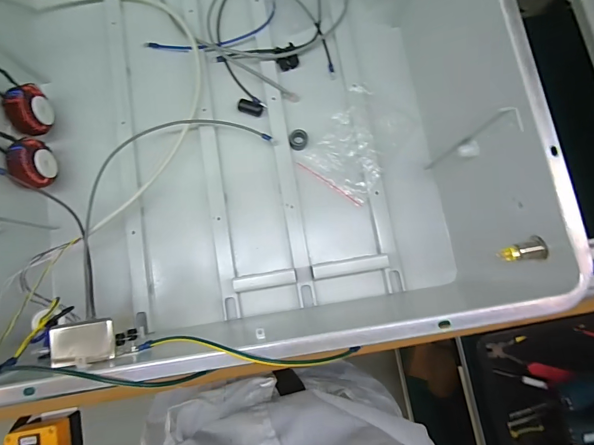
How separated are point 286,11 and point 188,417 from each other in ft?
2.100

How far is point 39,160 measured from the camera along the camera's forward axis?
0.462 metres

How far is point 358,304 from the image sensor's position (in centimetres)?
51.7

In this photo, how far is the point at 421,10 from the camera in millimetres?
530

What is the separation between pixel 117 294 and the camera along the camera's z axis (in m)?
0.499

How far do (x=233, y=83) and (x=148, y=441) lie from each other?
0.578 metres

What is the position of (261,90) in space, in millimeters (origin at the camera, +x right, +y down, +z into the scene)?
(-57, -213, 554)

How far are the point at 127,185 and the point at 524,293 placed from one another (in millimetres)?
578

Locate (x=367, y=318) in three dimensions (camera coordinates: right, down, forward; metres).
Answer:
(0.102, 0.141, 0.519)

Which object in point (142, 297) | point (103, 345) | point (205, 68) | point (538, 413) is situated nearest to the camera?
point (103, 345)

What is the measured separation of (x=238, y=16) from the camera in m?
0.570

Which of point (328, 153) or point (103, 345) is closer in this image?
point (103, 345)

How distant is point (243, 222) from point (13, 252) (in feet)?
0.998

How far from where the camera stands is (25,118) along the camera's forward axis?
46.1 cm

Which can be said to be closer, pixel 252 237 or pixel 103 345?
pixel 103 345

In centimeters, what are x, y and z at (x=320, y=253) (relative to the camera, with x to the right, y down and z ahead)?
(3.5, 4.6, 52.7)

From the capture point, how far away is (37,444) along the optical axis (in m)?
0.519

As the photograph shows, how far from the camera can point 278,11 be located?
1.891 feet

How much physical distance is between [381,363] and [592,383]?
582 millimetres

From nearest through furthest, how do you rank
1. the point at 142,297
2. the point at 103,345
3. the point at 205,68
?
the point at 103,345, the point at 142,297, the point at 205,68

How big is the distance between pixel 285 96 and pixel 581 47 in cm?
77.3

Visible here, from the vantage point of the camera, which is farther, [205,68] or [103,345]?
[205,68]

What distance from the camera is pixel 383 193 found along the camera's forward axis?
0.531 metres
